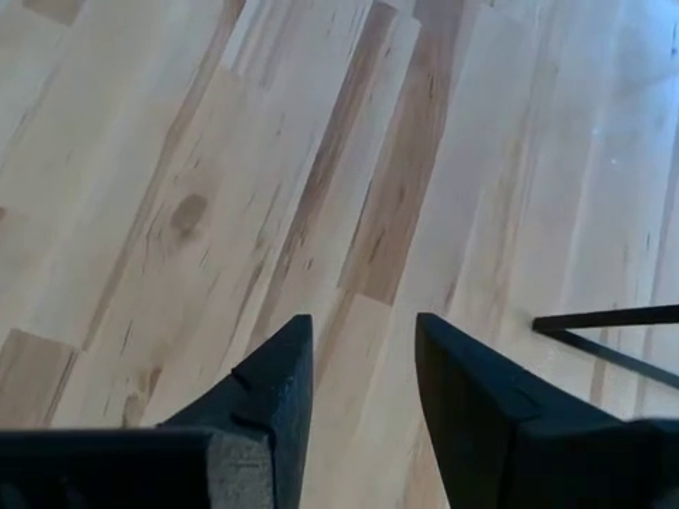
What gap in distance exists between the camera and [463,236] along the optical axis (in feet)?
1.171

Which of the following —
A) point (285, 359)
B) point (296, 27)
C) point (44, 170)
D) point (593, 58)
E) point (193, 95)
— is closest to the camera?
point (285, 359)

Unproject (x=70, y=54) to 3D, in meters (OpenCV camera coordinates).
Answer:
(-0.177, -0.131, 0.293)

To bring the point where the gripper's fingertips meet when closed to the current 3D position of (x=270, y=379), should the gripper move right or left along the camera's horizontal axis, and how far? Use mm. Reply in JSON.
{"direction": "left", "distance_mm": 18}

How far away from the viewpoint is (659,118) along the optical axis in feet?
1.443

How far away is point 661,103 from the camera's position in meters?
0.444

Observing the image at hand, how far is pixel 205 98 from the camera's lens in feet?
1.035

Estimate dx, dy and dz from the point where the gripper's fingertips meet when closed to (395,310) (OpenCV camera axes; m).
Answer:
(0.033, 0.021, 0.221)

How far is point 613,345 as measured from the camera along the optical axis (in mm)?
381

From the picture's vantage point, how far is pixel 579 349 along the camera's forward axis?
0.370 m

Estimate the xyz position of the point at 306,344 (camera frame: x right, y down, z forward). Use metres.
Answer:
(-0.006, 0.017, 0.088)

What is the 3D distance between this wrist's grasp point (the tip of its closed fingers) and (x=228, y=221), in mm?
217

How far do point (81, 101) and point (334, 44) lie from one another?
185 mm

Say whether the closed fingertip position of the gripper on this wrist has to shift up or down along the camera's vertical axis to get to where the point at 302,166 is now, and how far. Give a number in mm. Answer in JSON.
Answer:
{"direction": "up", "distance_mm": 82}

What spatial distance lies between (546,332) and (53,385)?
1.134ft

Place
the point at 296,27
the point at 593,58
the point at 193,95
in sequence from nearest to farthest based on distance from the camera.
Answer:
the point at 193,95, the point at 296,27, the point at 593,58

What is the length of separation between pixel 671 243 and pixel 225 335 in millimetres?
395

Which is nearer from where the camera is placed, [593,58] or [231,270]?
[231,270]

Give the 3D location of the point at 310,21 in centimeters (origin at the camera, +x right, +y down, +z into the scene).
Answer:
(-2.3, -17.7, 34.9)

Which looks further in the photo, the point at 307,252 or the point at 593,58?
the point at 593,58

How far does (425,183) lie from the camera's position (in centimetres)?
35.5

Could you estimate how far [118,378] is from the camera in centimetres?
27.2

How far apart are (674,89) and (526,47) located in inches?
6.56

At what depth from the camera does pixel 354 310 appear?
32.2 cm

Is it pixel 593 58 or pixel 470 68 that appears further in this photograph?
pixel 593 58

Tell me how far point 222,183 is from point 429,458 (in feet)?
0.780

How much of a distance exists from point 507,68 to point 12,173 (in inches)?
15.01
